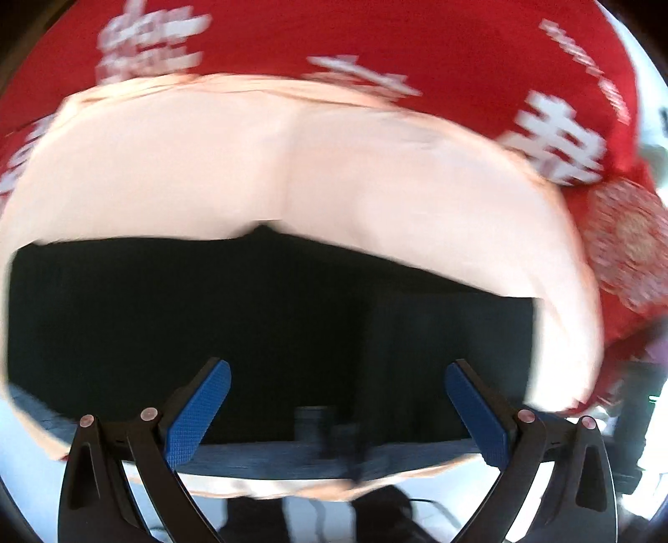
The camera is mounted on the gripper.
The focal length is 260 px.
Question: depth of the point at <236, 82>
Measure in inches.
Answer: approx. 10.8 in

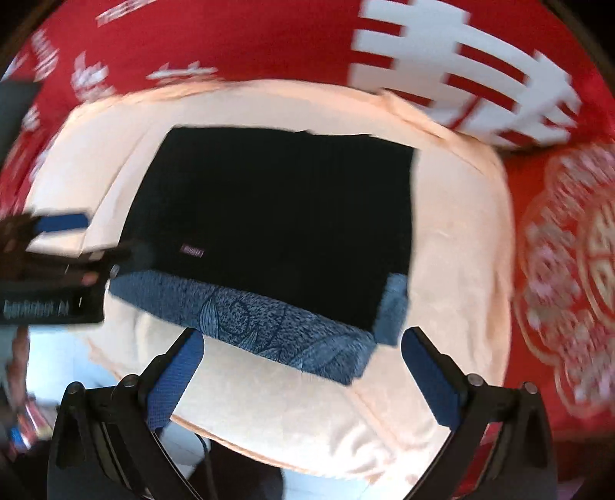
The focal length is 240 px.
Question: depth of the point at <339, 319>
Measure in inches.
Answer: approx. 6.1 in

